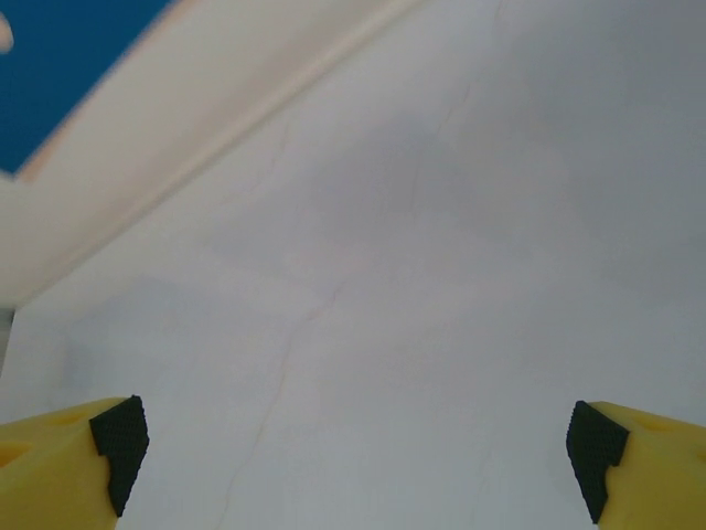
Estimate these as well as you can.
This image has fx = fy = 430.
- What's the camera depth reading for pixel (73, 59)?
- Roughly 41.1 cm.
- What's the camera depth reading for pixel (88, 495)?
- Roughly 7.7 cm.
- What's the camera depth reading for pixel (614, 336)?
- Roughly 21.7 cm.
- What's the camera depth reading for pixel (100, 178)?
- Roughly 55.3 cm.
- What's the camera depth reading for pixel (247, 409)?
- Roughly 35.4 cm.
